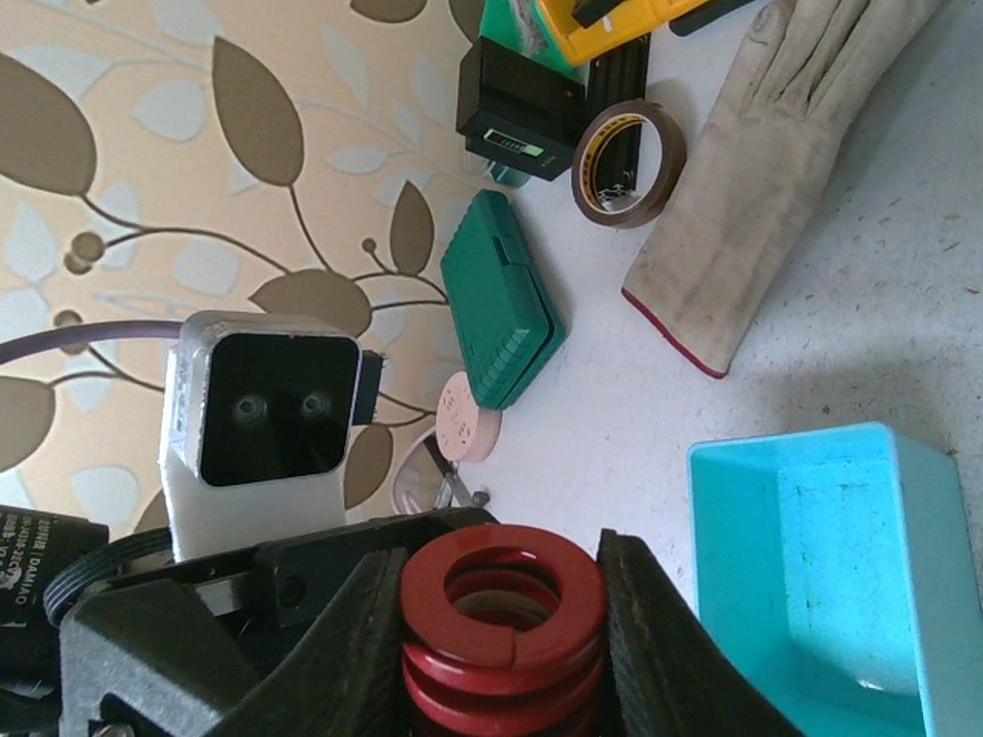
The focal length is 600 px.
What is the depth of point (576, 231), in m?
0.56
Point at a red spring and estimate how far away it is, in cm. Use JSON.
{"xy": [503, 599], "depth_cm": 9.1}
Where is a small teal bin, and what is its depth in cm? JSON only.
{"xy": [837, 598], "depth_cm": 31.3}
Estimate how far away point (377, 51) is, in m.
0.67
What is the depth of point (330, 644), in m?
0.06
